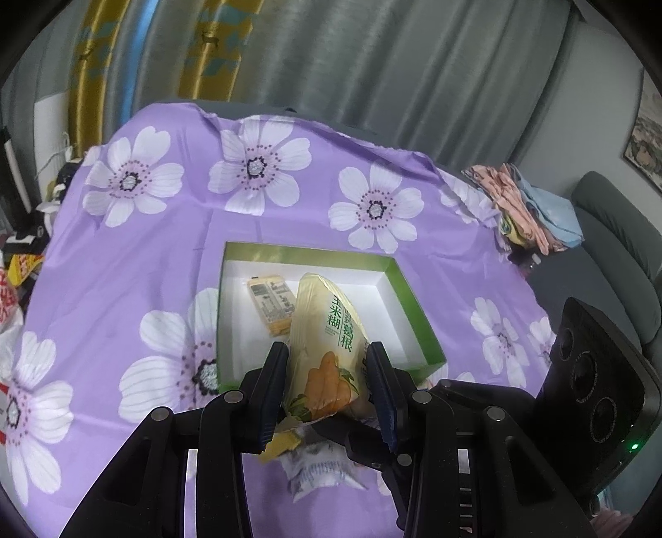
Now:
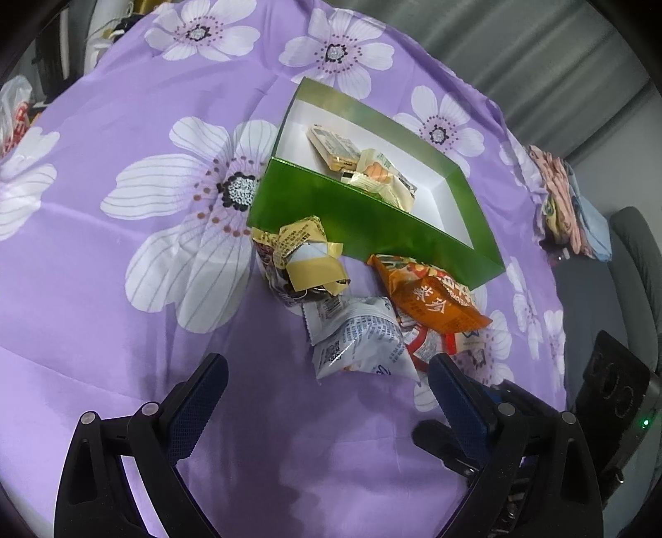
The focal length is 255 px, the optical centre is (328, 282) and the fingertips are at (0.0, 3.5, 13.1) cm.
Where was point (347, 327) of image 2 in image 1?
[303, 472]
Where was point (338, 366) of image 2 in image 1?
[304, 494]
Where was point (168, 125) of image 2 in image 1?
[136, 326]
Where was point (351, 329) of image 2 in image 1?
[305, 474]
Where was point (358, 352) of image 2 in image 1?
[315, 484]
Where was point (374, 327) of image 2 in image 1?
[319, 470]
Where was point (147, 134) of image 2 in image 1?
[122, 339]
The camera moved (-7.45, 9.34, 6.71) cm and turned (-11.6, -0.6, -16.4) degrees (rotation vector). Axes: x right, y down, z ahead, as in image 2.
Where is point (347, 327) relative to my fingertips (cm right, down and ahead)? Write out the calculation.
In image 1: (303, 472)
Lens distortion: too large to triangulate
Depth by eye ≈ 14.9 cm
Right of the camera = (x − centre x) × depth / focal length = (347 − 328) × 14.9 / 255 = 1.1 cm
Down from the camera = (y − centre y) × depth / focal length = (327 − 282) × 14.9 / 255 = 2.6 cm
Offset = (right, down, depth) − fingertips = (1.1, 2.6, 14.9) − (0.0, 3.5, 13.1) = (1.1, -0.9, 1.8) cm
Is that point where the fingertips would close? no
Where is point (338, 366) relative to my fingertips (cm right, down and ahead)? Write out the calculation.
In image 1: (304, 494)
Lens distortion: too large to triangulate
Depth by eye ≈ 14.3 cm
Right of the camera ≈ 0.6 cm
Down from the camera ≈ 4.9 cm
Offset = (right, down, depth) − fingertips = (0.6, 4.9, 14.3) − (0.0, 3.5, 13.1) = (0.6, 1.4, 1.2) cm
Is that point where the fingertips would close? maybe
